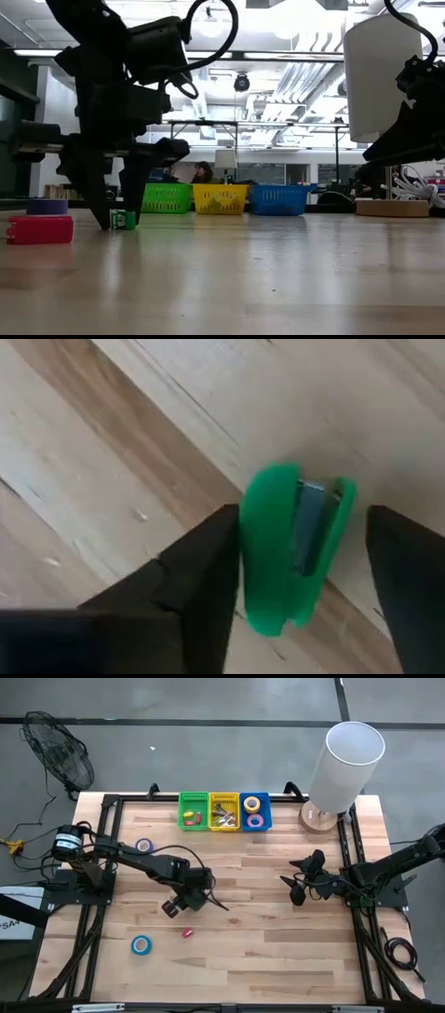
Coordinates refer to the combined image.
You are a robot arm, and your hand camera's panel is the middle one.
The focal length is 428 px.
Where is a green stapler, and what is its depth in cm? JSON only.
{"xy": [291, 546], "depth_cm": 9.4}
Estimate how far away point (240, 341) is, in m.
0.11
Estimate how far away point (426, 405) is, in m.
0.11
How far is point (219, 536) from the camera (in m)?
0.09
